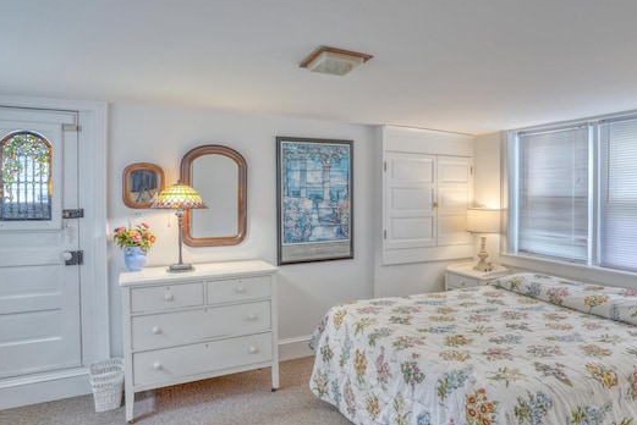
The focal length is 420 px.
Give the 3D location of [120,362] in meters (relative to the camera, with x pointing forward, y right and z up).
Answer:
(3.16, -1.43, -1.08)

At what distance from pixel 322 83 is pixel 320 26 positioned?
84 cm

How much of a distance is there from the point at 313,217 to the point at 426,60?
202cm

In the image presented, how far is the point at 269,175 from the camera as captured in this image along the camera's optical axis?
3.63m

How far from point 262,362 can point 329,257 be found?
3.76 ft

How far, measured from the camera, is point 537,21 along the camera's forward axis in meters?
1.56

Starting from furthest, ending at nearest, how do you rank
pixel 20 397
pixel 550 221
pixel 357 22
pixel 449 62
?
pixel 550 221 → pixel 20 397 → pixel 449 62 → pixel 357 22

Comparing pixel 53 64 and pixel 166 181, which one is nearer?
pixel 53 64

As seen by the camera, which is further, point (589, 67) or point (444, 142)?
point (444, 142)

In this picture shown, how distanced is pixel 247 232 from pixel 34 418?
1832mm

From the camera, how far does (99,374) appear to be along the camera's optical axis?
3006 mm

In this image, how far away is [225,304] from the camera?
3003mm

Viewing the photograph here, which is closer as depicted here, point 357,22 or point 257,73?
point 357,22

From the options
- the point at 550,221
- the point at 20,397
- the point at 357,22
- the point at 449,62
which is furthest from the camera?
the point at 550,221

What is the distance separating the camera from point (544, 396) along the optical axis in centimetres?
166

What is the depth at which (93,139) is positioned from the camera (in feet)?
10.1

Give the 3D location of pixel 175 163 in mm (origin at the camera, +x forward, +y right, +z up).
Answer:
(3330, -1106, 386)

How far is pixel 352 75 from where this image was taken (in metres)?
2.31

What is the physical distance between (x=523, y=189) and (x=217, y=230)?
2915 mm

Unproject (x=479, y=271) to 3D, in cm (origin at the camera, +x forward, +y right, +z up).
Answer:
(400, 156, -57)

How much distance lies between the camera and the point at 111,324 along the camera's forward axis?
322 cm

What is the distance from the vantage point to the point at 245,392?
3117mm

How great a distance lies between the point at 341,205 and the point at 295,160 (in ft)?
2.02
